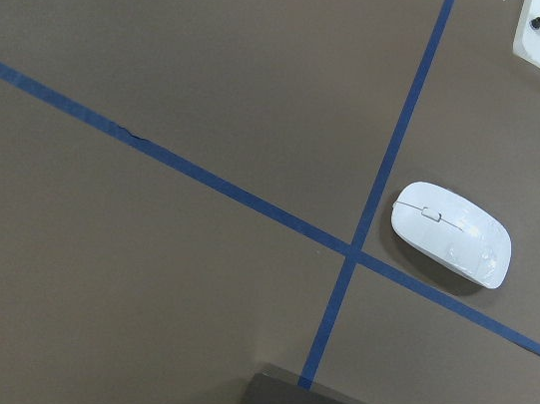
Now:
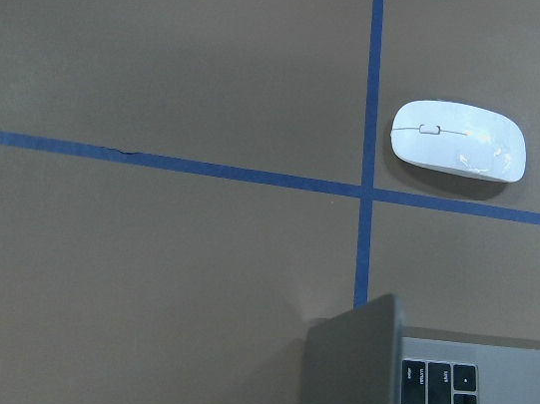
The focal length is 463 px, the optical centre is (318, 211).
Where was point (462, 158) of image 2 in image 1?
[452, 251]
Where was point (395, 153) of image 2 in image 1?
[392, 224]
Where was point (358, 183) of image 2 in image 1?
[349, 241]
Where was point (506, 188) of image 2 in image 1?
[481, 290]
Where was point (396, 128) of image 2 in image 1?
[400, 201]
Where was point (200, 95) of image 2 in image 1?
[226, 104]
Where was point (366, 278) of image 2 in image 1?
[327, 338]
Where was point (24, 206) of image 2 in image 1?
[11, 155]
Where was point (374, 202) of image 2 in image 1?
[357, 265]
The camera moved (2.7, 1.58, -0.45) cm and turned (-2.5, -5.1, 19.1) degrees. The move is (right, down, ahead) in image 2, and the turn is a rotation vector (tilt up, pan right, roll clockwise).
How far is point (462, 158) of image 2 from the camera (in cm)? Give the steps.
In image 1: (452, 251)
Lens distortion: small
Without the rotation = (452, 251) rotated by (2.5, 5.1, -19.1) degrees = (500, 178)
Parallax in x = 500 - 462 = 38 px
Pixels from centre = 500 - 318 = 182 px
Depth = (focal length × move right - pixels from centre × move ahead) / parallax = (463 × 2.7 - 182 × (-0.45)) / 38 = (1250.1 - (-81.9)) / 38 = 1332 / 38 = 35.1 cm
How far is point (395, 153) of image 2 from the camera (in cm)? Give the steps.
In image 1: (392, 224)
Lens distortion: small
Without the rotation = (392, 224) rotated by (2.5, 5.1, -19.1) degrees = (431, 172)
Parallax in x = 431 - 395 = 36 px
Pixels from centre = 431 - 318 = 113 px
Depth = (focal length × move right - pixels from centre × move ahead) / parallax = (463 × 2.7 - 113 × (-0.45)) / 36 = (1250.1 - (-50.85)) / 36 = 1300.95 / 36 = 36.1 cm
